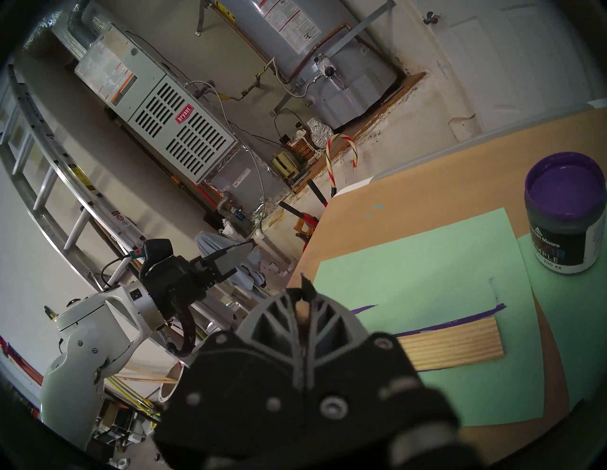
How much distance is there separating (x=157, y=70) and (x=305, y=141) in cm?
98.4

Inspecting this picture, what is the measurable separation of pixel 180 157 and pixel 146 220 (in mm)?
436

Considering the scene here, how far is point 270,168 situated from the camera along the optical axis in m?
1.577

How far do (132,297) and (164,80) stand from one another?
1.272 meters

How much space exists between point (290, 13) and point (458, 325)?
1.664 meters

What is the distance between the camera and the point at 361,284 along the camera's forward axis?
0.308 meters

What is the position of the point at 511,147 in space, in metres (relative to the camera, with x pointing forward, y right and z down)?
(0.268, 0.293, -0.113)

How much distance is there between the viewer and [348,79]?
1.312 m

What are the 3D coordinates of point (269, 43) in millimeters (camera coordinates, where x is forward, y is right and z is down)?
(1318, -196, -1168)

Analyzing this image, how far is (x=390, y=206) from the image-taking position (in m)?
0.379

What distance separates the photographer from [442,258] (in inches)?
9.78

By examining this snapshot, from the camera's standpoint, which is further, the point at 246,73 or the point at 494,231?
the point at 246,73

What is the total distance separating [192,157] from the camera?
124.0 centimetres

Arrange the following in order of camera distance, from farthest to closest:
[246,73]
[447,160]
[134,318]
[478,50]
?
1. [246,73]
2. [478,50]
3. [447,160]
4. [134,318]

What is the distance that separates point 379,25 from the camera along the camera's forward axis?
127.1 cm

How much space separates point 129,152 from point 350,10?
181.3 centimetres

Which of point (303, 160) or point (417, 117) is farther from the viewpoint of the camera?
point (303, 160)

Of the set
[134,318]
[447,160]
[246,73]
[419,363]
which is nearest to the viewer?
[419,363]

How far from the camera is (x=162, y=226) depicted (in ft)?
4.351

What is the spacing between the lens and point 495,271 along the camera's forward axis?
7.69 inches

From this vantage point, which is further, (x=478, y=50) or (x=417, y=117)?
(x=417, y=117)

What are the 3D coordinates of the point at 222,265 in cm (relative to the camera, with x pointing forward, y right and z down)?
(32.4, -11.2, 5.2)

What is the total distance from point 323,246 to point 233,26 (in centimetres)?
172.6
